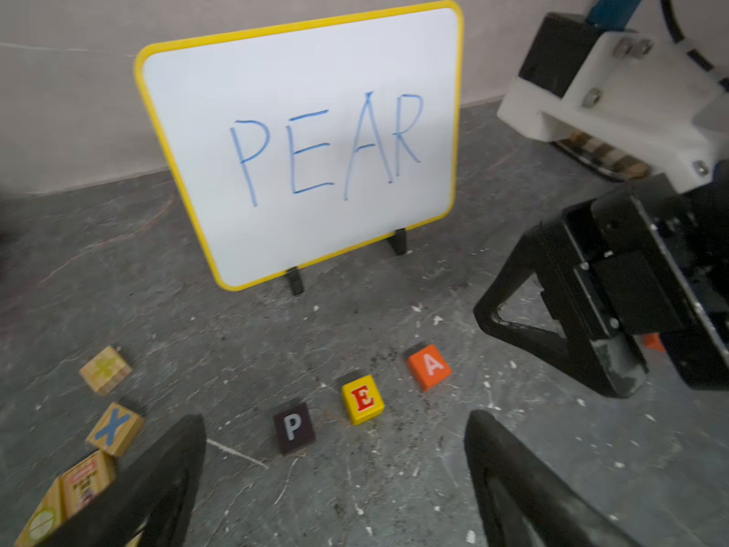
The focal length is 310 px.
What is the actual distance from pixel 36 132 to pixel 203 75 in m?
0.34

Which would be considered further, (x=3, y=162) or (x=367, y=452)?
(x=3, y=162)

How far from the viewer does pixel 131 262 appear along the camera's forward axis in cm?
34.5

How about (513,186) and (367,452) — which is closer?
(367,452)

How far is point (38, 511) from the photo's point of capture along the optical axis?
20.9cm

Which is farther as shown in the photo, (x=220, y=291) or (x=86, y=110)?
(x=86, y=110)

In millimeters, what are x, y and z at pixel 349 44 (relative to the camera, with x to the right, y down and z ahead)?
(-14, -192, 267)

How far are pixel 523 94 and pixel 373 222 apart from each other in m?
0.21

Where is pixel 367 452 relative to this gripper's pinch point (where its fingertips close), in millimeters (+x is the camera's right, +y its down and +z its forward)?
(10, 96, 172)

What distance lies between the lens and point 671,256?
0.11 meters

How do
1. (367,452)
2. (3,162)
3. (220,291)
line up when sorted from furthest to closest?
(3,162), (220,291), (367,452)

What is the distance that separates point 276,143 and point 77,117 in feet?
1.09

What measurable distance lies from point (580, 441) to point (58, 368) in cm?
48.8

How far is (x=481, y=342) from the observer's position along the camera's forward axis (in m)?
0.34

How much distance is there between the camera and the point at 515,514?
0.257ft

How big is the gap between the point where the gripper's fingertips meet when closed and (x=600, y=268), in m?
0.11

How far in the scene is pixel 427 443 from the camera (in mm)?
278

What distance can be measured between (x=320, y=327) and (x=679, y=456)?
0.33 metres

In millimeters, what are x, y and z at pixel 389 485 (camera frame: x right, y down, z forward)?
(18, 160, 258)

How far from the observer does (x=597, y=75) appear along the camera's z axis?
5.48 inches

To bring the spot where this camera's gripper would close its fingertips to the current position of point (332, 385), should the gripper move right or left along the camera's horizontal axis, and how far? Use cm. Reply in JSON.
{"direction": "left", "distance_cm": 2.3}

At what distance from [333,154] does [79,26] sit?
334 millimetres

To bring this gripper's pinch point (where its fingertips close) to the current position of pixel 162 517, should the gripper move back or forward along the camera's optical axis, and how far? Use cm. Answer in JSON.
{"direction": "back", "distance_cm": 1.9}

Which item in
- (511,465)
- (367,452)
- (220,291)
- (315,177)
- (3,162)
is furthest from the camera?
(3,162)

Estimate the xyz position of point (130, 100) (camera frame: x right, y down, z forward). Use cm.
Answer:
(-32.2, -22.2, 38.1)

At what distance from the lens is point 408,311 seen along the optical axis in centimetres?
34.7

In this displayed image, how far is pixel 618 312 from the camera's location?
12.1 cm
